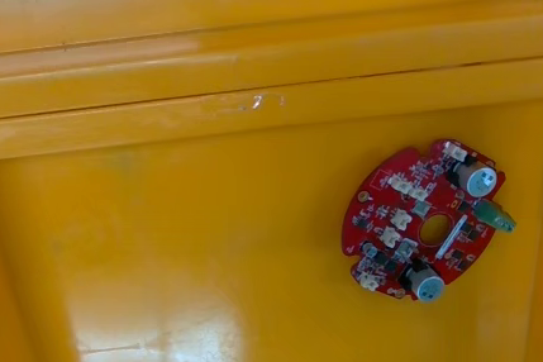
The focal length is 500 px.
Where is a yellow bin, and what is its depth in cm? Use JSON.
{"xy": [168, 85], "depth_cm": 18.1}
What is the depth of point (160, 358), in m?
0.299
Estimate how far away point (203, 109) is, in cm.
18.4
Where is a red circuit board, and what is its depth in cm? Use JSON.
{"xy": [428, 186], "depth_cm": 25.3}
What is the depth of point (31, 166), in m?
0.253
